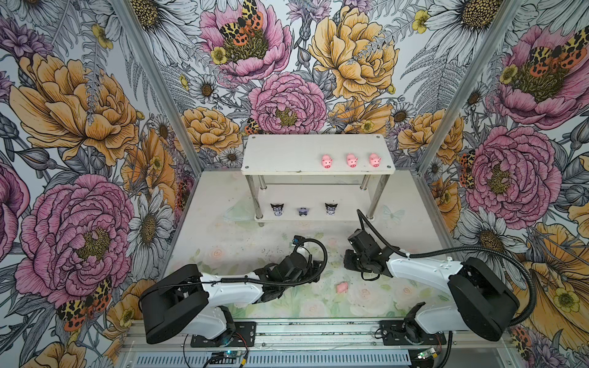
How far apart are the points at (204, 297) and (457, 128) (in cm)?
112.7
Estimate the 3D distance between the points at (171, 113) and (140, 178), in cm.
32.3
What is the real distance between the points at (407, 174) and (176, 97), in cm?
115.2
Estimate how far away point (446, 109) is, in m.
1.017
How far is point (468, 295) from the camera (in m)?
0.437
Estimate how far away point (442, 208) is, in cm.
111.7
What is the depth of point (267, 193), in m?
1.124
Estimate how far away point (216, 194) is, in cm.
112.1
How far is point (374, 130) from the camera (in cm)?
109.5
